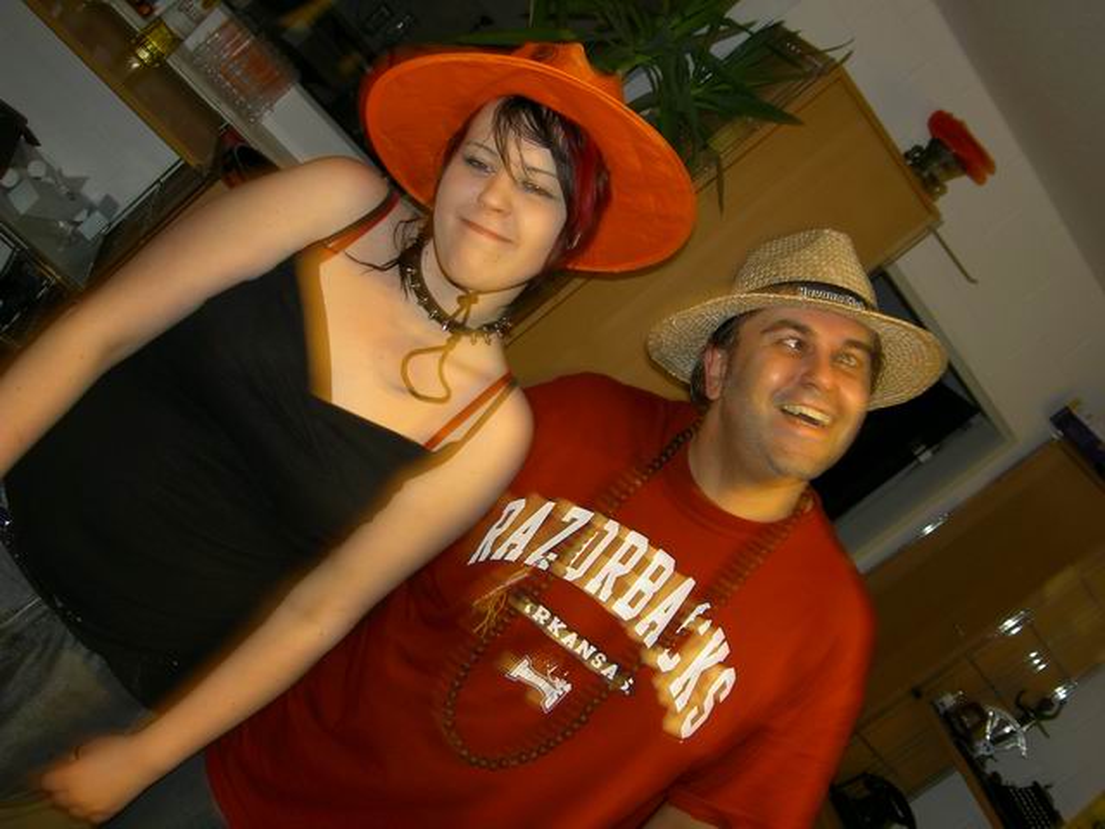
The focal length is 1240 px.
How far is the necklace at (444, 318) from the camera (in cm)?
123.0
